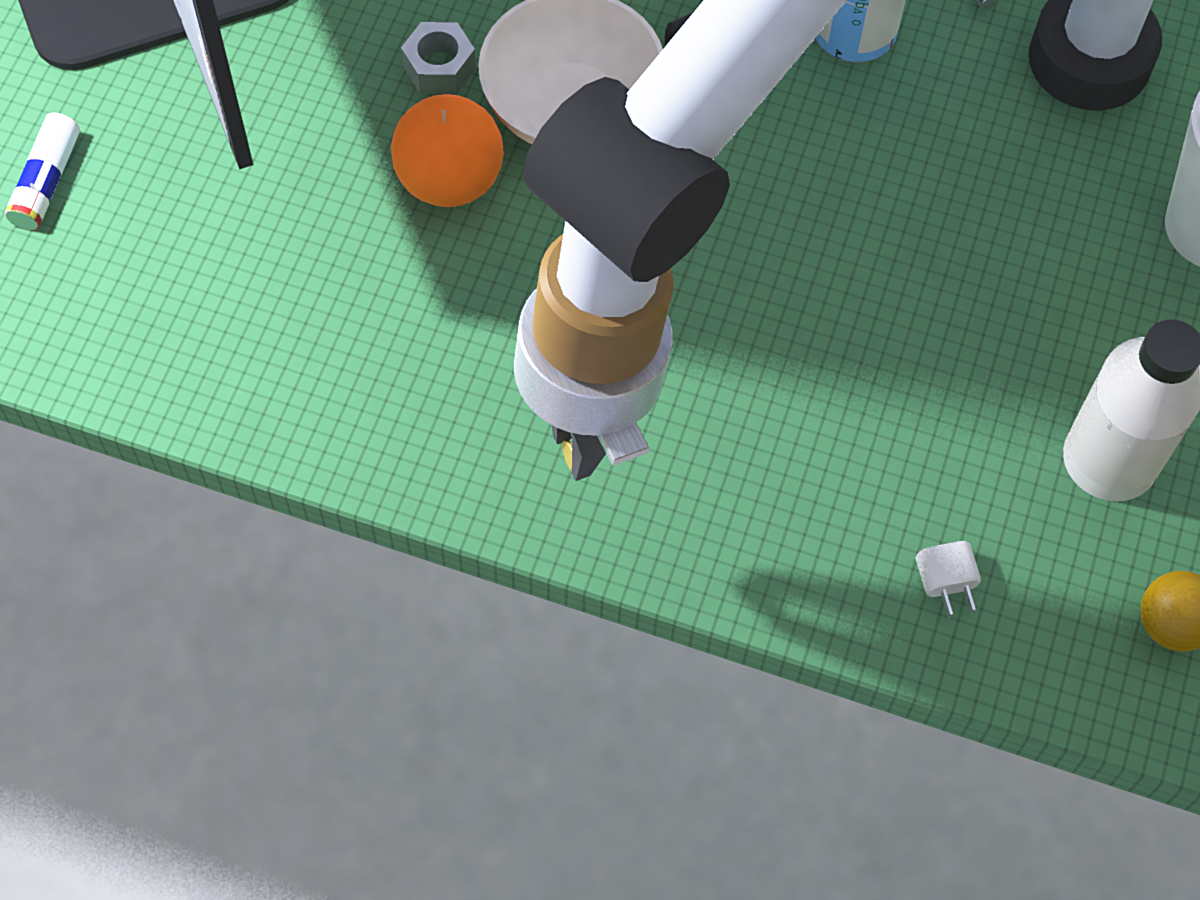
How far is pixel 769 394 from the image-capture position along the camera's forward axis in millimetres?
1159

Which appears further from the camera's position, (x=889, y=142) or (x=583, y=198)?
(x=889, y=142)

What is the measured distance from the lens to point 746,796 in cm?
190.2

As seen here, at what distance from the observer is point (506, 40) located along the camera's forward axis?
48.28 inches

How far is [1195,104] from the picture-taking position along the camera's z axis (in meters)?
1.12

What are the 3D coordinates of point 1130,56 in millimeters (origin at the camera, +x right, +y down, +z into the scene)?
(317, -235, 1220)

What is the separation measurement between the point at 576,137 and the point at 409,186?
0.39 metres

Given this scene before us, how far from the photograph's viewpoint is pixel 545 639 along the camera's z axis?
77.38 inches

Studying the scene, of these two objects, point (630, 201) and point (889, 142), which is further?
point (889, 142)

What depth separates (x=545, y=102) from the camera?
1.24 metres

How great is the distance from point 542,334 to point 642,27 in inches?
14.72

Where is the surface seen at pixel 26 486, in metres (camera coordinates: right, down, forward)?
(-0.569, 0.036, 2.026)

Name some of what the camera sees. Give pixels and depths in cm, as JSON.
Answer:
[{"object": "nut", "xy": [438, 42], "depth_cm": 124.8}, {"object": "charger", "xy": [949, 572], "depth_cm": 109.5}]

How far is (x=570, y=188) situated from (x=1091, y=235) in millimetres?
498

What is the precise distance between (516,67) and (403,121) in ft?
0.32

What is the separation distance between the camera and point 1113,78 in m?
1.22

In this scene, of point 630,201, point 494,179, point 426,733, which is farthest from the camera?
point 426,733

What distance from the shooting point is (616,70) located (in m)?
1.24
